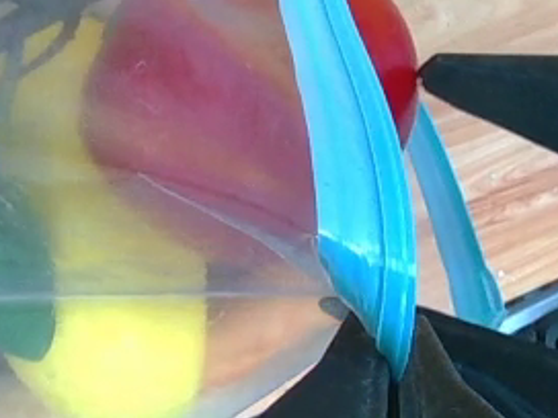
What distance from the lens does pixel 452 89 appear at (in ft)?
0.58

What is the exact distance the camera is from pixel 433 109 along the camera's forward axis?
0.40 meters

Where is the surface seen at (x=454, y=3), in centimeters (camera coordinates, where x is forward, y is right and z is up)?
(38.6, 8.6, 10.1)

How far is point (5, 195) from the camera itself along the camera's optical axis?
324 mm

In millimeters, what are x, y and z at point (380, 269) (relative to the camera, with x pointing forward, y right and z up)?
(130, 17, -10)

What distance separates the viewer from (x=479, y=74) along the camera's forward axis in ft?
0.55

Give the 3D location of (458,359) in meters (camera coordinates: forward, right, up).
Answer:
(0.146, 0.033, -0.028)

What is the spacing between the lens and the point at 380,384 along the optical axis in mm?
104

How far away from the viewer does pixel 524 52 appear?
41.3 centimetres

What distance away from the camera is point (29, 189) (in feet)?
1.06

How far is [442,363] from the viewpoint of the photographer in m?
0.11

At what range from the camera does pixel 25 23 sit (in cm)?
33.3

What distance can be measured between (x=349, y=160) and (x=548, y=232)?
351 millimetres
